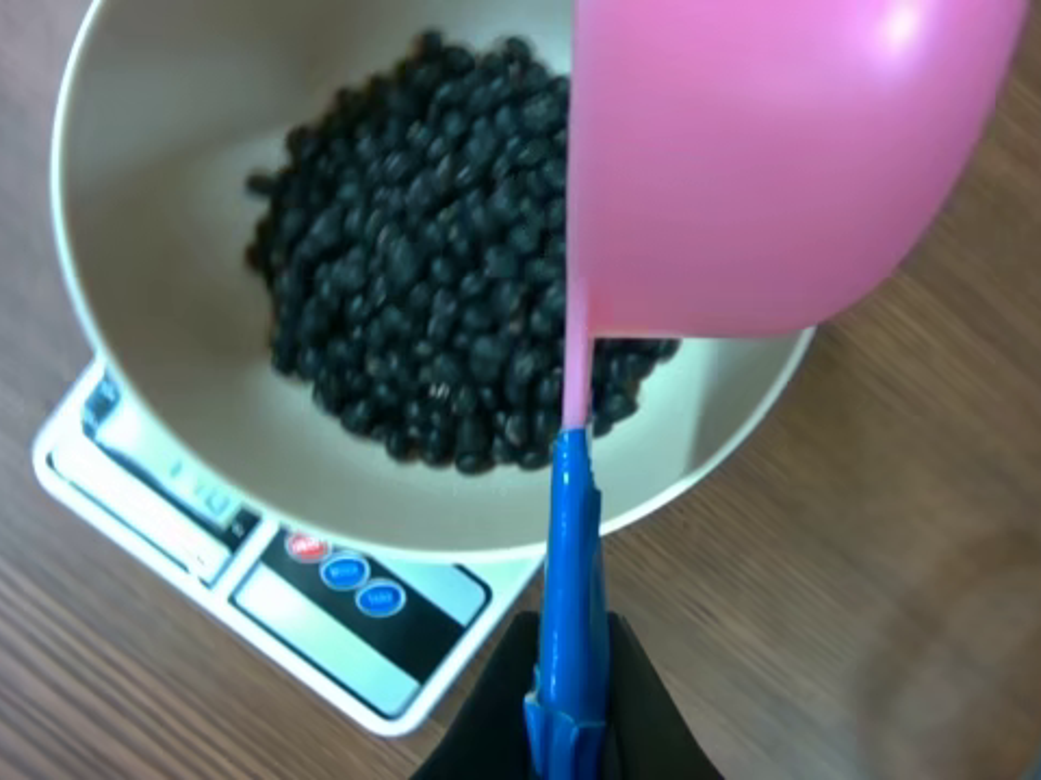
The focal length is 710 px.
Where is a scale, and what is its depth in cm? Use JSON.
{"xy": [374, 625], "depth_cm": 22.3}
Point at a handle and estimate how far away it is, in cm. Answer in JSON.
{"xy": [567, 703], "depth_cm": 6.5}
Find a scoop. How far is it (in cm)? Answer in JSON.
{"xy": [779, 118], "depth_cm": 7.8}
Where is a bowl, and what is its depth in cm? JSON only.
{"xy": [200, 74], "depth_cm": 17.3}
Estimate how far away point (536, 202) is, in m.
0.20
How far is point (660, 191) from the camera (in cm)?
8.4
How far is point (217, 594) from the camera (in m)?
0.22
